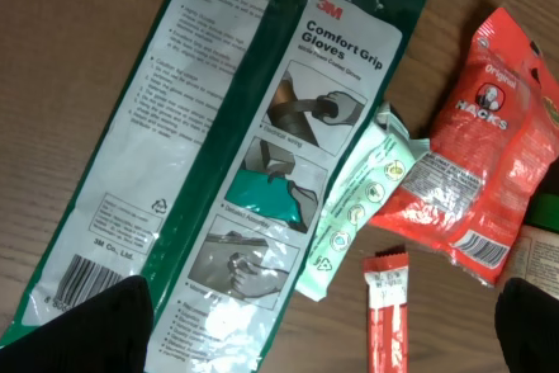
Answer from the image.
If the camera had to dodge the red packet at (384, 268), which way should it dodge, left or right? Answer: left
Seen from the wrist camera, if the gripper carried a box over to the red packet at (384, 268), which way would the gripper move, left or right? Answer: right
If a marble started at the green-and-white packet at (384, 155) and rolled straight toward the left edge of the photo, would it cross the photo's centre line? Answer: yes
